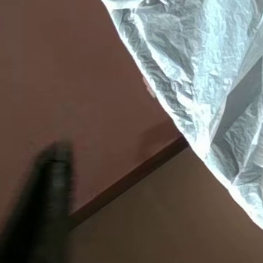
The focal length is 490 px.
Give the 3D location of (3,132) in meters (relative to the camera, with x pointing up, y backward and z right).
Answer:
(-0.003, -0.739, -0.190)

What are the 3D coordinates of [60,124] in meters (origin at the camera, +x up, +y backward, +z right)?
(0.009, -0.768, -0.109)

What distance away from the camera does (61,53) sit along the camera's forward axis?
2.428ft

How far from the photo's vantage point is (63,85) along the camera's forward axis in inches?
29.54

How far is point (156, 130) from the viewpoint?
837 millimetres

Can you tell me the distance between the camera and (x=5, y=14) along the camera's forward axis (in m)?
0.702

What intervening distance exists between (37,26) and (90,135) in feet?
0.606

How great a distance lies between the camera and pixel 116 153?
824mm

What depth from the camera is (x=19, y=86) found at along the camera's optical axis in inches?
28.67

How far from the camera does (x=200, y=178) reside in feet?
2.998

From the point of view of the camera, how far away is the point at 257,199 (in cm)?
30.6

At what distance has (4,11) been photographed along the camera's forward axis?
700 millimetres

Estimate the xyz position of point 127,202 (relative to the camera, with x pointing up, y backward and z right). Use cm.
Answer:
(-13.0, -87.9, -0.7)
